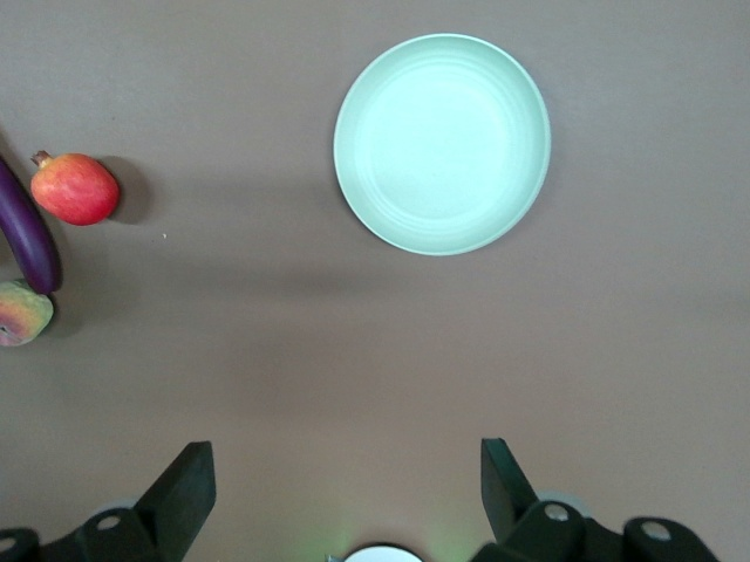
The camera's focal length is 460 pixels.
Question: Width across the green plate @ (443, 142), please. Report lengths in cm. Answer in JSON.
Answer: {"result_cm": 23.1}

